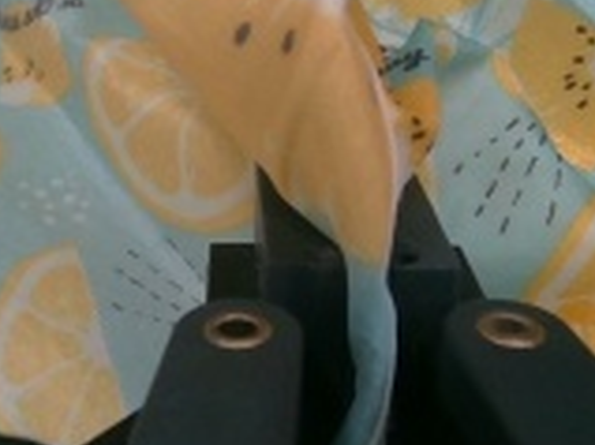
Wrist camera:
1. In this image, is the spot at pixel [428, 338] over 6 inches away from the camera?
no
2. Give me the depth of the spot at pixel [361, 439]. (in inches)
It's roughly 3 inches from the lens.
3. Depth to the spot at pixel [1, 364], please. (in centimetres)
14 centimetres or so.
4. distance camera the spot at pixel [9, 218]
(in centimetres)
Close to 15 centimetres.
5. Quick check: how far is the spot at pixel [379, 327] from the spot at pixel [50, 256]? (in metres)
Somewhere around 0.09 metres.
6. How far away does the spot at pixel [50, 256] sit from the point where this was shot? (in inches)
Its depth is about 6 inches.
